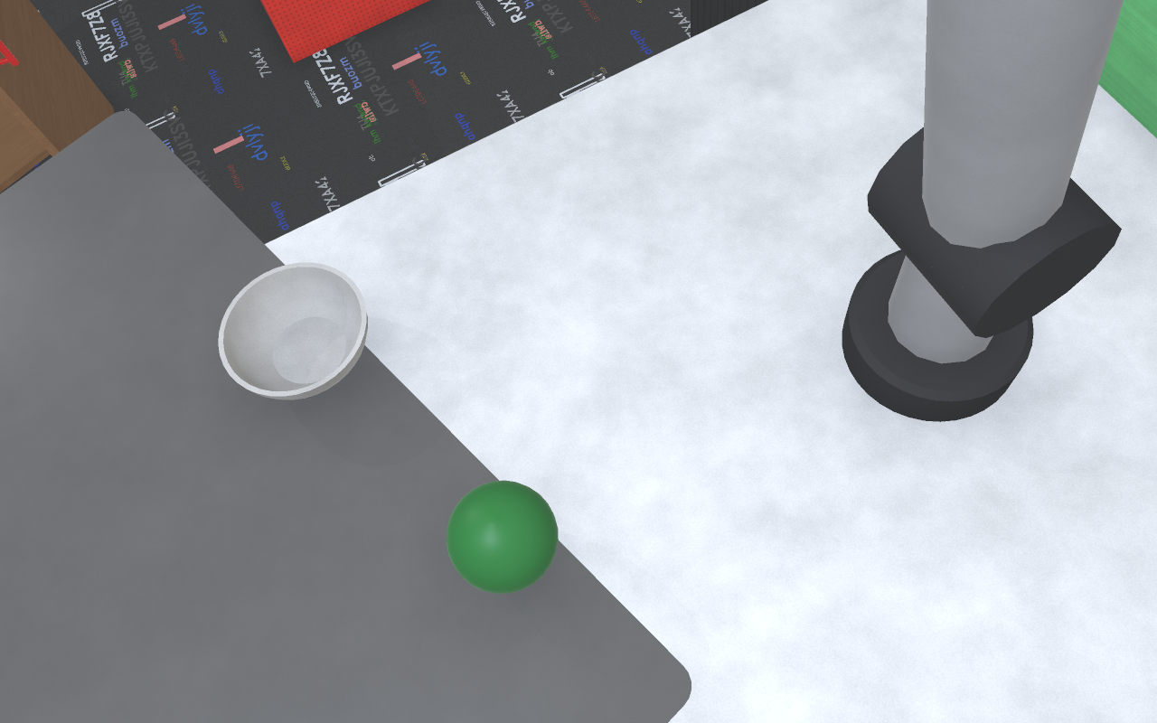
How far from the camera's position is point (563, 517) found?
0.531 meters

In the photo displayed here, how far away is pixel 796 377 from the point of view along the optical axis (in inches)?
21.78

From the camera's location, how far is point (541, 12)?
1979 millimetres

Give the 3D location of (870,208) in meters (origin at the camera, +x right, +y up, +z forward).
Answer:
(0.137, 0.072, 0.463)

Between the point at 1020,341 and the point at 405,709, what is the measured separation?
1.208 ft

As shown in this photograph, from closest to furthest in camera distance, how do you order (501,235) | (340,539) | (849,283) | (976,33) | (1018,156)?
(976,33) → (1018,156) → (340,539) → (849,283) → (501,235)

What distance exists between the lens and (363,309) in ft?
1.848

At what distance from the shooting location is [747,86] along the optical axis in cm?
64.9

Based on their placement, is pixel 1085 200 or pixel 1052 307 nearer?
pixel 1085 200

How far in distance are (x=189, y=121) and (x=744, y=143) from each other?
5.305ft

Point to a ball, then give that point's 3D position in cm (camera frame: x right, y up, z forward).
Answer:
(502,537), at (-3.7, -8.4, 47.2)

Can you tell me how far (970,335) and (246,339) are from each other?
40.2 cm

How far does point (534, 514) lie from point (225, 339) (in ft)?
0.718

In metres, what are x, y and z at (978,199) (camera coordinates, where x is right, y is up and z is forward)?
(0.152, 0.062, 0.373)

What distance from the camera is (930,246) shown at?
42.8 centimetres

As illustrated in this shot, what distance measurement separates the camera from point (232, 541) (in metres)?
0.544

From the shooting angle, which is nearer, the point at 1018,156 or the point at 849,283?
the point at 1018,156

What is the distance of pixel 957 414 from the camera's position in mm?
521
